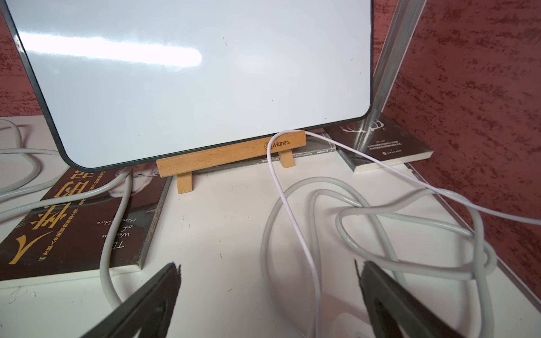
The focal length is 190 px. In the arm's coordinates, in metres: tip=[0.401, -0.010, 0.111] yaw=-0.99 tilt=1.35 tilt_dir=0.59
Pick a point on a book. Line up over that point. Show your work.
Book: at (51, 248)
Going straight down, the gripper lands at: (269, 329)
Error right in the image ≈ -0.220 m
Error up in the image ≈ 0.053 m
Image right, in the arm's axes = (cos(yaw), sin(yaw)) = (cos(-0.99), sin(-0.99)) = (0.549, -0.836)
Image up, in the arm's axes = (-sin(yaw), cos(yaw)) = (0.836, 0.549)
Move = error right · image right + error up · image up = -0.220 · (0.549, -0.836) + 0.053 · (0.836, 0.549) = (-0.076, 0.213) m
New position = tip + move = (0.401, -0.010) + (-0.076, 0.213) = (0.325, 0.203) m
Distance to move = √((-0.076)² + 0.213²) = 0.226 m
Already lined up (within 0.02 m)? 0.226 ≥ 0.02, so no
